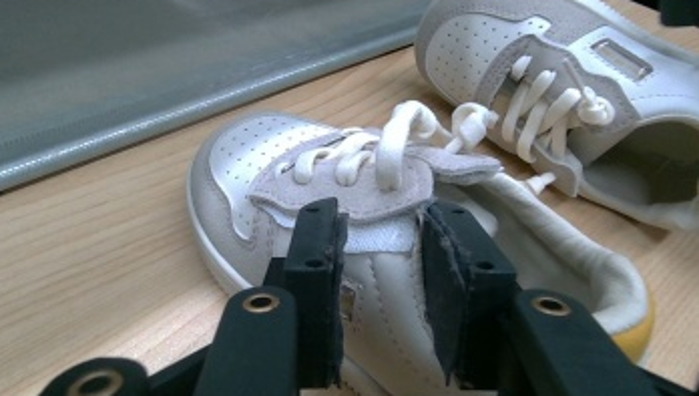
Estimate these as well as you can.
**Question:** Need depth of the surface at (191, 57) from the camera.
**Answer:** About 10.1in.

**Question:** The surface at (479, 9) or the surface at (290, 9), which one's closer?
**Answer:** The surface at (479, 9).

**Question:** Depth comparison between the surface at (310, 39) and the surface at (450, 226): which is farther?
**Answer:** The surface at (310, 39).

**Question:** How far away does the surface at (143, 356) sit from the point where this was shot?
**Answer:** About 5.4in.

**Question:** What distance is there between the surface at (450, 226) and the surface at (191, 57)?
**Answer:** About 8.7in.

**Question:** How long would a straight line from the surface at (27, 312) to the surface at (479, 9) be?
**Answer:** About 8.7in.

